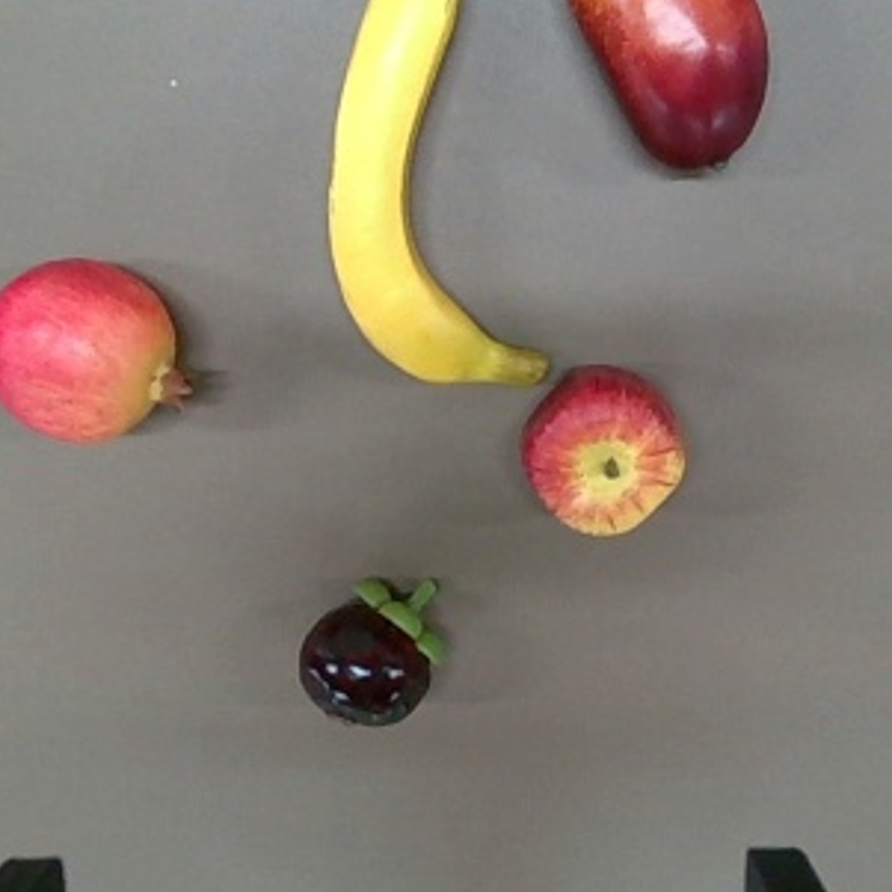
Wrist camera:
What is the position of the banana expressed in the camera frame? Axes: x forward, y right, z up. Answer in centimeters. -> (48.6, -3.6, 5.9)
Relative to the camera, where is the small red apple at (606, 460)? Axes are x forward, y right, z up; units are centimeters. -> (47.4, 4.9, -0.6)
